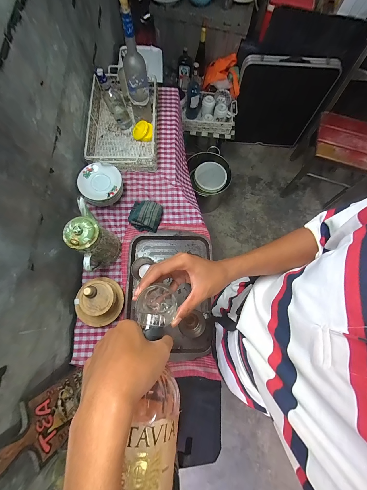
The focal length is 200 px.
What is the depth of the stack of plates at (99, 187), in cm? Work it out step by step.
Edges: (76, 183), (123, 183)
Physical size ≈ 17.1 cm
Size in the image = 123 − 76 = 47 px
Depth = focal length × physical size ÷ size in the image = 200 × 17.1 ÷ 47 = 72.8 cm
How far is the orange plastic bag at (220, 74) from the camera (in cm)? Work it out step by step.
Edges: (234, 53), (234, 98)
Physical size ≈ 29.3 cm
Size in the image = 98 − 53 = 45 px
Depth = focal length × physical size ÷ size in the image = 200 × 29.3 ÷ 45 = 130.2 cm
